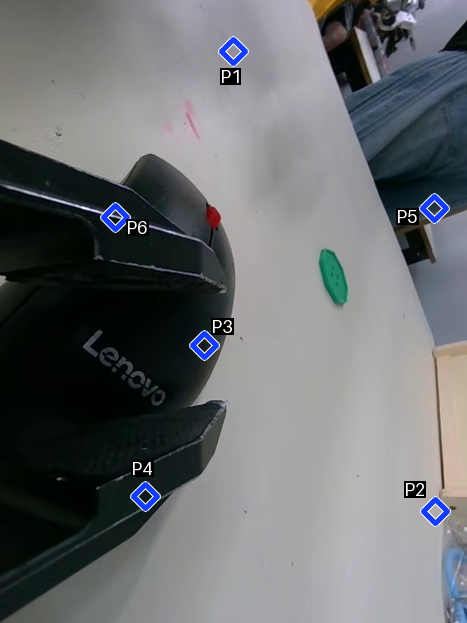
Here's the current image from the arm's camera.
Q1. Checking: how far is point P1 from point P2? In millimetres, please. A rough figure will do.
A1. 499

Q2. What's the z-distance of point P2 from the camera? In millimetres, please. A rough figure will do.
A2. 415

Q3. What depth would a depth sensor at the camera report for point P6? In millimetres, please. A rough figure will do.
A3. 61

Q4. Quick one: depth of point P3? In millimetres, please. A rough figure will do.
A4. 116

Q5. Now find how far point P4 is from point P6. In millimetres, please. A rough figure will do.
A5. 47

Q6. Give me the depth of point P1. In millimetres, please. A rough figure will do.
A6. 307

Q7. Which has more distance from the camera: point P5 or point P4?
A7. point P5

